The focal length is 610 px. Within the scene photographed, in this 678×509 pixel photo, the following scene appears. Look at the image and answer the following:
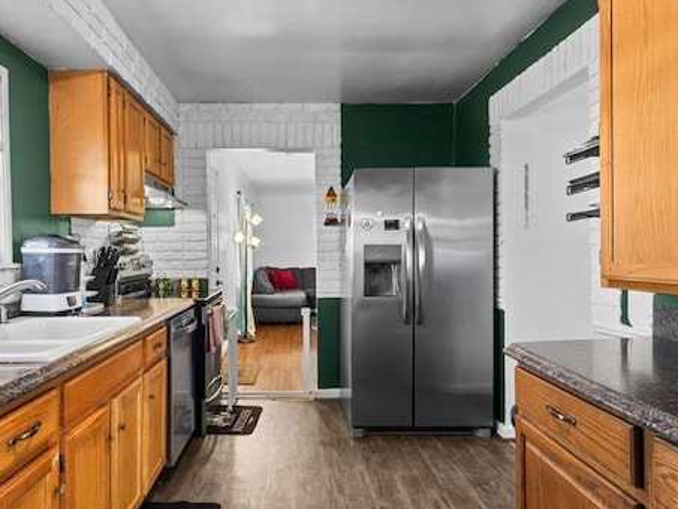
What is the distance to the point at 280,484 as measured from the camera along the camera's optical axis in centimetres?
312

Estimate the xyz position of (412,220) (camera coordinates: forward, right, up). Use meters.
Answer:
(4.00, 0.47, 0.22)

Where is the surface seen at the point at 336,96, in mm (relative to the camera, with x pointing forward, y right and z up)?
(4866, -27, 1240)

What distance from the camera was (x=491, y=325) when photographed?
4034 millimetres

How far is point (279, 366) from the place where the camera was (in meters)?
6.30

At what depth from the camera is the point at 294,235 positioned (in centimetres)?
1107

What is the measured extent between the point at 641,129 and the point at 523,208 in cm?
229

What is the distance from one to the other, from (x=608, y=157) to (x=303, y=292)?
8.38 m

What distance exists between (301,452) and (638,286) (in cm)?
238

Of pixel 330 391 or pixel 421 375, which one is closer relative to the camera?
pixel 421 375

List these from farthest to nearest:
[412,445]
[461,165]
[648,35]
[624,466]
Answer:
[461,165] > [412,445] > [648,35] > [624,466]

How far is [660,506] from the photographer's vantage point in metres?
1.20

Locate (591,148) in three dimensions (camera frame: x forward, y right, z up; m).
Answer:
(2.41, 0.97, 0.40)

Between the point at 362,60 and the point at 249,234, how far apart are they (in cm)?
586

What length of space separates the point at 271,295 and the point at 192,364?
604 cm

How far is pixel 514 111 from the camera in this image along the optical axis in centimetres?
387

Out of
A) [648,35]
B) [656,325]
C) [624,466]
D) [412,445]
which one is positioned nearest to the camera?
[624,466]

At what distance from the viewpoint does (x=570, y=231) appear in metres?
3.91

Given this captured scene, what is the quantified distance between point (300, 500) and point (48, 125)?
7.65 ft

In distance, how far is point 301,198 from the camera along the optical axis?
11.1 meters

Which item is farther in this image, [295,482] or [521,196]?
[521,196]

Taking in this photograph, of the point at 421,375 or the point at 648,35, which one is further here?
the point at 421,375

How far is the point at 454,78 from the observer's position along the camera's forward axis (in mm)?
4455
